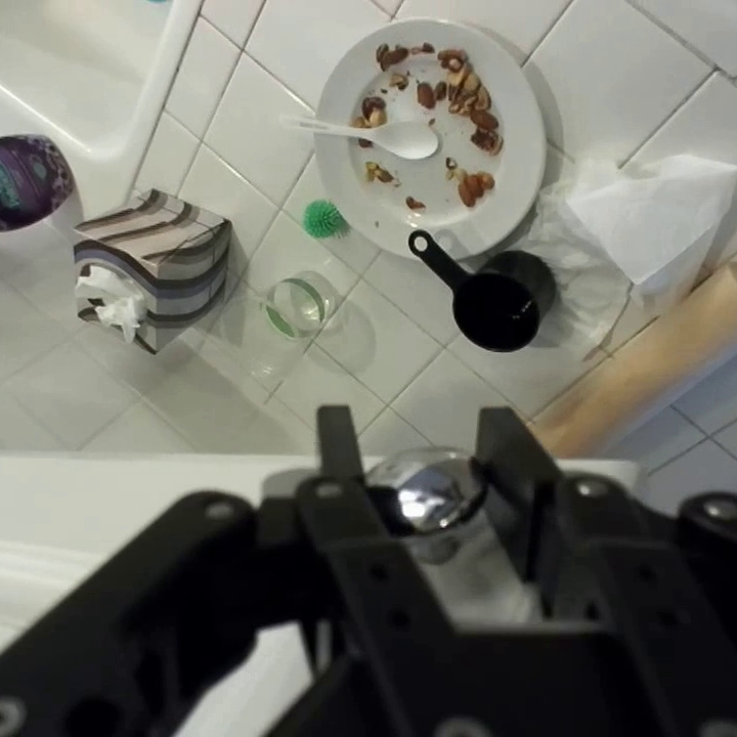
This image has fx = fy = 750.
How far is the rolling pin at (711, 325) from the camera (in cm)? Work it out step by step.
True span ~ 4.9 cm
Edge pixels: (689, 296), (728, 349)
Span in pixels = sqrt((728 - 689)**2 + (349 - 296)**2) = 66 px
Depth = focal length * true span / span in pixels = 750 * 4.9 / 66 = 55.7 cm
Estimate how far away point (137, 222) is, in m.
0.804
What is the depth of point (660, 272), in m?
0.562
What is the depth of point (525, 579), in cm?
14.2
